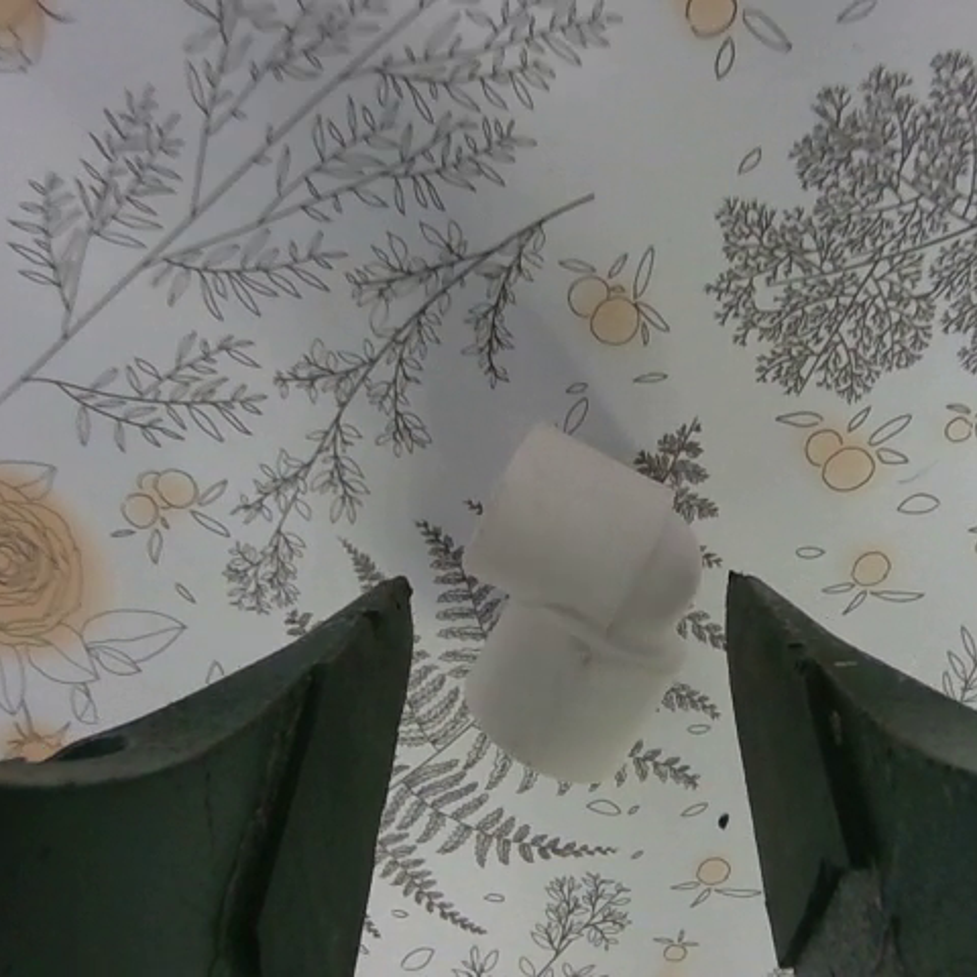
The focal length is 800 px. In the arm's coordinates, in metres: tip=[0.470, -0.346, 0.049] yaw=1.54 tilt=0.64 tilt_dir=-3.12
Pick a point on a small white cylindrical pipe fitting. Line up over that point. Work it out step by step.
Small white cylindrical pipe fitting: at (577, 601)
Where the gripper would land: (567, 596)
Gap right in the picture ≈ 0.002 m
Gap up in the picture ≈ 0.000 m
Picture right, in the arm's axes = (cos(yaw), sin(yaw)) = (cos(1.54), sin(1.54)) = (0.031, 1.000)
Picture up, in the arm's axes = (-sin(yaw), cos(yaw)) = (-1.000, 0.031)
Move = gap right × picture right + gap up × picture up = 0.002 × (0.031, 1.000) + 0.000 × (-1.000, 0.031) = (0.000, 0.002) m
New position = tip + move = (0.470, -0.346) + (0.000, 0.002) = (0.470, -0.344) m
Length of the move = √(0.000² + 0.002²) = 0.002 m
Lined up before moving (within 0.02 m)? 0.002 < 0.02, so yes
